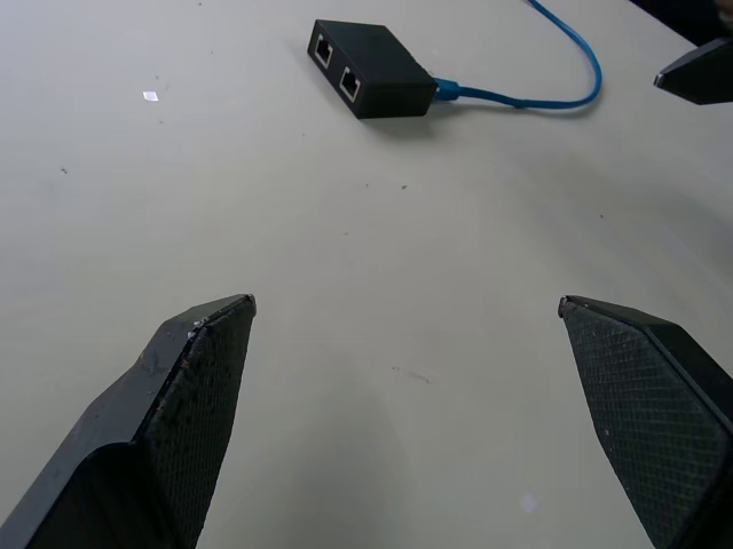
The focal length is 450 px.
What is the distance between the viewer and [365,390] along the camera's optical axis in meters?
0.138

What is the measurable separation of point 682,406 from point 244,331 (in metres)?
0.078

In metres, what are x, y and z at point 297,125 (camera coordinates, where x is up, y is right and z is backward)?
(0.071, -0.032, -0.211)

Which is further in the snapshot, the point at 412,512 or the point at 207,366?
the point at 412,512

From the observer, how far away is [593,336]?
8.8 cm

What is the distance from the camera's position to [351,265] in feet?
0.555

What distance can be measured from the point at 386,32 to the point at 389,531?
24.0 centimetres

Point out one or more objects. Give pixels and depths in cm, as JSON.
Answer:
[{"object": "box", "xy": [371, 68], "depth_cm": 21.8}]

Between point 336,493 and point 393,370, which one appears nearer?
point 336,493

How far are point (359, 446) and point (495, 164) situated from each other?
18.0 centimetres

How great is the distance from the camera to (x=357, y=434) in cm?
12.6

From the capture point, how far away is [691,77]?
0.679ft

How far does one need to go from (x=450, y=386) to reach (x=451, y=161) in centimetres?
12.8

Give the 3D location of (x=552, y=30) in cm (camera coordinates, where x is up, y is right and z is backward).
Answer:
(22.8, 17.2, -41.2)

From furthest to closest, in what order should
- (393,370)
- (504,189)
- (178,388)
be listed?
1. (504,189)
2. (393,370)
3. (178,388)

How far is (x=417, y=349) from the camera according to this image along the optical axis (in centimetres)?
15.6

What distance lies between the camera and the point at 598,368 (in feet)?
0.281

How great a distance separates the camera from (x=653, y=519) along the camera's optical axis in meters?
0.068
